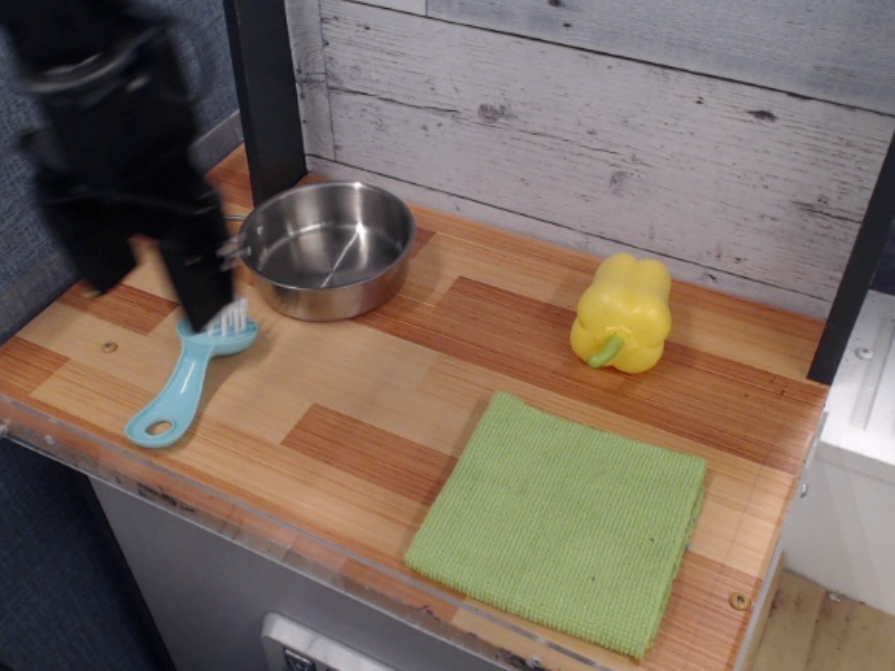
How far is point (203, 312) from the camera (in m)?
0.370
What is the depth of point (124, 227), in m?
0.371
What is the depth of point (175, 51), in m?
0.344
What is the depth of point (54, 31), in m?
0.305
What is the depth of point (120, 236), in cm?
40.5
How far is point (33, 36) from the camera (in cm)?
30.6
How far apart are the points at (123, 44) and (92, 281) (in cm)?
11.4
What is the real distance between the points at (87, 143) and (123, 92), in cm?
2.2
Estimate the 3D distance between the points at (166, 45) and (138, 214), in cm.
6.4
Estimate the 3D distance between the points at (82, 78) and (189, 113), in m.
0.055
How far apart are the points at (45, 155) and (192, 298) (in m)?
0.079
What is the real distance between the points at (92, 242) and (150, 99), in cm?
7.9
